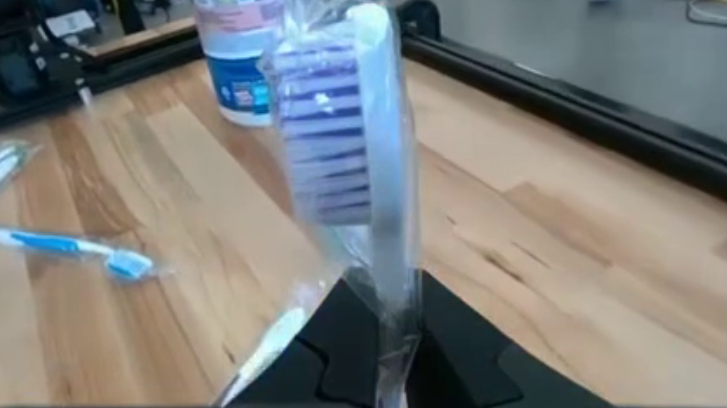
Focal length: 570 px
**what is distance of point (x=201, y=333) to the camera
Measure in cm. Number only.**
32.7

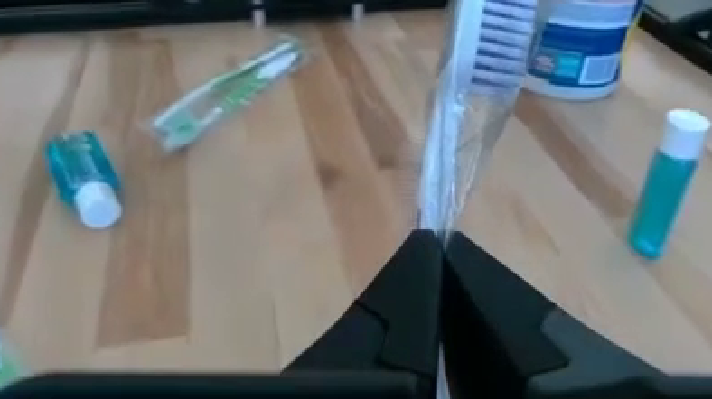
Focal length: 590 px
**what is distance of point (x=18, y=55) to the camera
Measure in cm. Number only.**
55.1

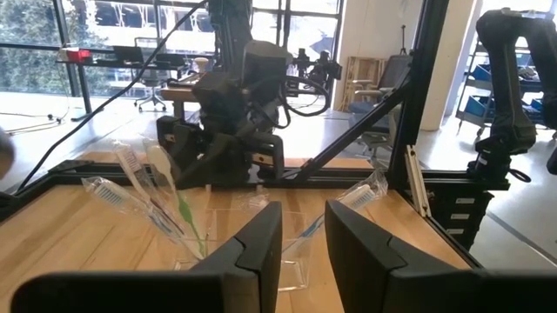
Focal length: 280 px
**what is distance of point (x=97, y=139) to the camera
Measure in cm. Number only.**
314.0

